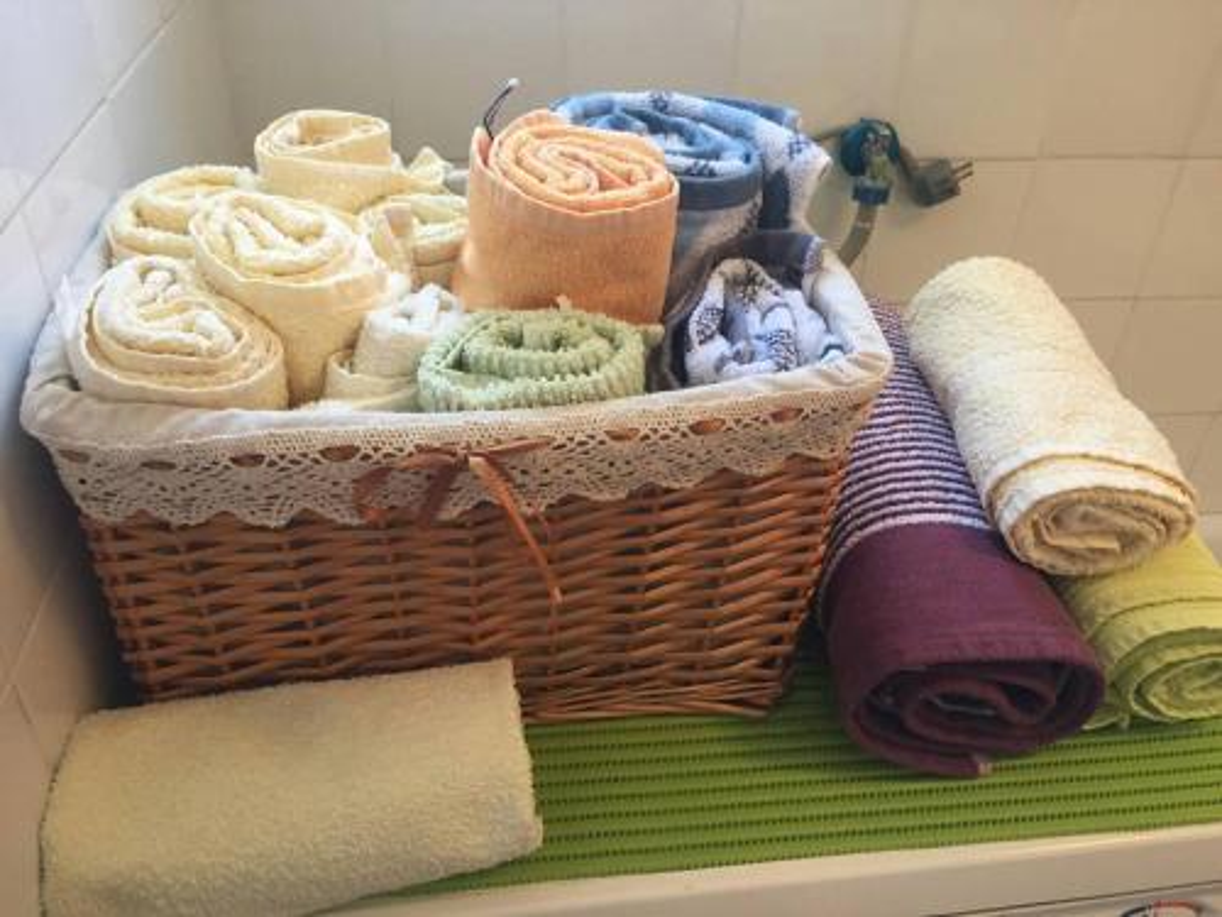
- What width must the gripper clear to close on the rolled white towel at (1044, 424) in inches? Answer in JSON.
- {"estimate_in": 3.5}
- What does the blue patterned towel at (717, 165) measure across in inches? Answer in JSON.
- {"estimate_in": 5.8}
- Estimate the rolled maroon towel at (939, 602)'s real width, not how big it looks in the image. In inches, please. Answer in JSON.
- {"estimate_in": 4.6}
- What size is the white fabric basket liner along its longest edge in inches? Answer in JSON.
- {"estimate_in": 15.0}
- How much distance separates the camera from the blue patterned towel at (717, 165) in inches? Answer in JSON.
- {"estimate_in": 34.8}
